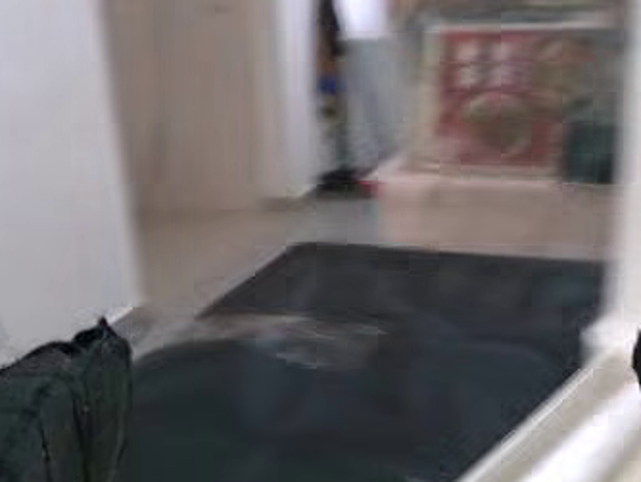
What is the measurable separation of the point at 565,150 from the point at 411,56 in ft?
0.79

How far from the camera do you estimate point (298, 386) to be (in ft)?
1.62

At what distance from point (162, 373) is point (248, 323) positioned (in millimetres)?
92

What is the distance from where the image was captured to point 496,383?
18.95 inches

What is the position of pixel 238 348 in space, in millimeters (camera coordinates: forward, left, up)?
(553, 58, -77)

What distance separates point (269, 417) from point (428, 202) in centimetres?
61.2

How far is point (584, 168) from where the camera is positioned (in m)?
0.95

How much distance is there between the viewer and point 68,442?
0.08 metres

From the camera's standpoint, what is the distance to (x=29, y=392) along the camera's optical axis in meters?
0.08

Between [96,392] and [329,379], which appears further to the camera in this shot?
[329,379]

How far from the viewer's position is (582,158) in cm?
94.4

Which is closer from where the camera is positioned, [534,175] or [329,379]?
[329,379]

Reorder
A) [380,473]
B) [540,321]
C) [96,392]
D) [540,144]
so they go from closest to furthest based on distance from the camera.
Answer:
[96,392] < [380,473] < [540,321] < [540,144]

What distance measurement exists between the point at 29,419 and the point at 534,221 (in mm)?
957

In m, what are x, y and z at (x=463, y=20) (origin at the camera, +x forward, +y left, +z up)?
(0.984, -0.179, 0.276)

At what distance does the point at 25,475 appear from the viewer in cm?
7.1

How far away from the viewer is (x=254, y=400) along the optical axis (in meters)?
0.48

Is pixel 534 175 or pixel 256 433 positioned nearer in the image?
pixel 256 433

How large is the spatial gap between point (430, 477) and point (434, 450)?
0.02m

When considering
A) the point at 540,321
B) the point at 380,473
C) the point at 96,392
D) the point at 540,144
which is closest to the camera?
the point at 96,392

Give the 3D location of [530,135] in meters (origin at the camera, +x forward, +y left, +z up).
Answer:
(0.987, -0.266, 0.132)

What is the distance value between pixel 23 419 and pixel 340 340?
0.48 m

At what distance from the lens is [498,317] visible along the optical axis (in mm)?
577
